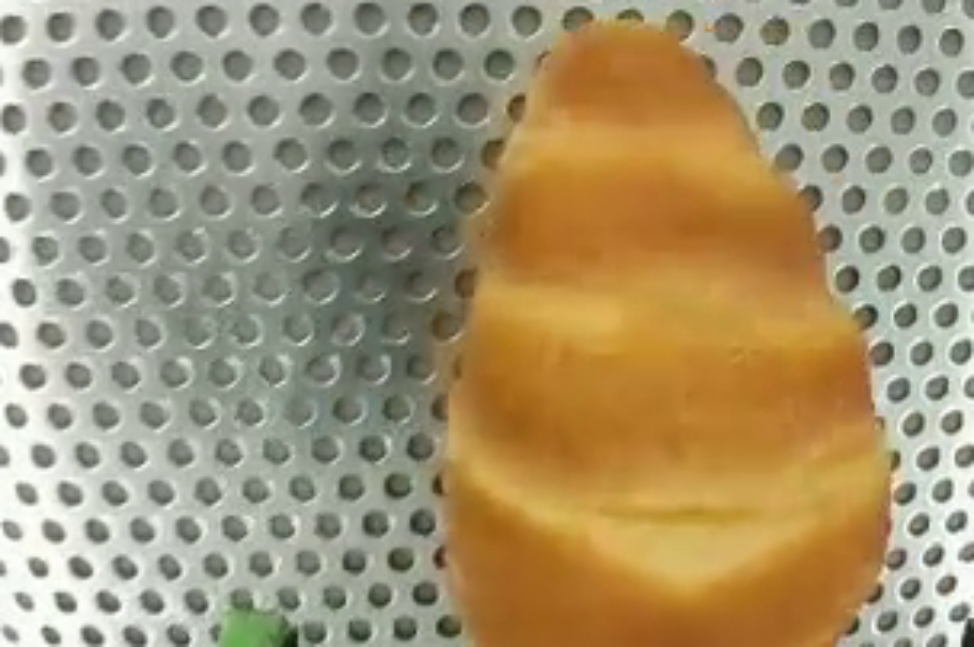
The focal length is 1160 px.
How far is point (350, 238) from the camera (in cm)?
18.1
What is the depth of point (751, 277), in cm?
15.4
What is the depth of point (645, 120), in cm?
15.4
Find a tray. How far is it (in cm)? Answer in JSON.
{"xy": [20, 1], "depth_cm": 15.9}
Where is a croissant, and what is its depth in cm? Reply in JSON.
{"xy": [661, 453], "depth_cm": 15.0}
